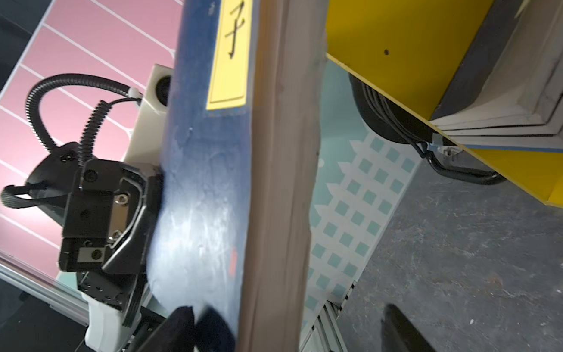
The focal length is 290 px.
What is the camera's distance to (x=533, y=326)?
0.312m

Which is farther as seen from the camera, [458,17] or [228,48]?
[458,17]

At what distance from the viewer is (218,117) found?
9.7 centimetres

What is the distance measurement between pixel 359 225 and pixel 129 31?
723mm

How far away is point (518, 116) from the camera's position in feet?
0.700

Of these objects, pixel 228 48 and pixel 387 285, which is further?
pixel 387 285

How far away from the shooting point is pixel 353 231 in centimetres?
76.6

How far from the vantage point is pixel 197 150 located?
11.0cm

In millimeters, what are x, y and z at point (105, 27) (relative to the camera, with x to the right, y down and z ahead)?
(-415, -327, 678)

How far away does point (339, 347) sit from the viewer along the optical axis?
624mm

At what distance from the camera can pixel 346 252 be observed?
2.524 ft

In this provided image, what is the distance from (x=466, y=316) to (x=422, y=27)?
0.351m

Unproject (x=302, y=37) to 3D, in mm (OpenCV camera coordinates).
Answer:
(6, -35, 76)

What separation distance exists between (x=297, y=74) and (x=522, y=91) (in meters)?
0.210

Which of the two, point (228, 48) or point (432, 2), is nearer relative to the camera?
point (228, 48)

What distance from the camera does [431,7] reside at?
0.314 meters

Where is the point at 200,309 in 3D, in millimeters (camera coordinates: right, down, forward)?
(-26, 39, 94)

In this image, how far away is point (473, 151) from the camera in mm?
337

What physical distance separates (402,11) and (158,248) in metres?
0.329

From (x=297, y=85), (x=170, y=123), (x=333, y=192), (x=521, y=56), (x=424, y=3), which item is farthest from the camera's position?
(x=333, y=192)

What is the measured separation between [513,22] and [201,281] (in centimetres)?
29.2

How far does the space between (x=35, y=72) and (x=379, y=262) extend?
0.885 metres

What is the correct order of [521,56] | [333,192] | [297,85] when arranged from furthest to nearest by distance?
[333,192]
[521,56]
[297,85]
